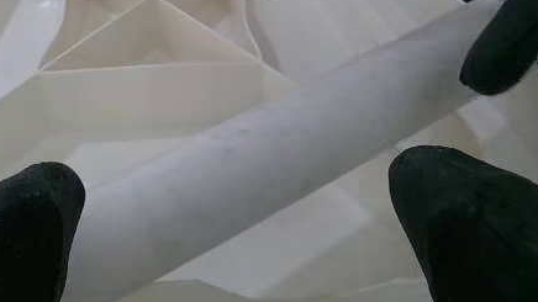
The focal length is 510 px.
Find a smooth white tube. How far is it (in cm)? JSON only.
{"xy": [158, 217], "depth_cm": 11.2}
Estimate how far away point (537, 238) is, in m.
0.06
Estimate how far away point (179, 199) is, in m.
0.12
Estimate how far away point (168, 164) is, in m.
0.12
